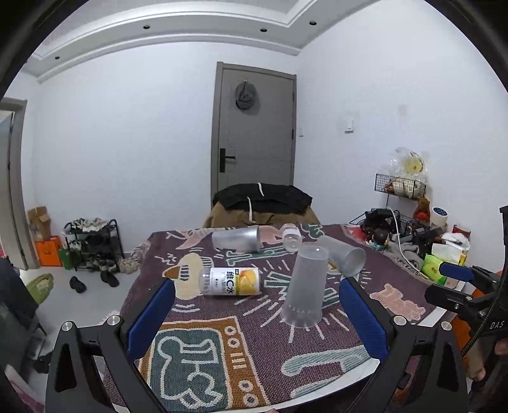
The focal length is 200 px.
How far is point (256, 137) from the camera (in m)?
1.855
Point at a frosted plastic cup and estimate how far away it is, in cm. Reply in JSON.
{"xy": [302, 306], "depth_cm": 31.9}
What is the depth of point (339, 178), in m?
1.389
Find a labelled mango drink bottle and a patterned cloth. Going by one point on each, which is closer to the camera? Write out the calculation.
Labelled mango drink bottle: pixel (228, 280), depth ≈ 38.8 cm
Patterned cloth: pixel (219, 353), depth ≈ 26.1 cm
Compare the depths: 26.1 < 38.8
Closer: patterned cloth
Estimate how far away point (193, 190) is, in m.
1.840
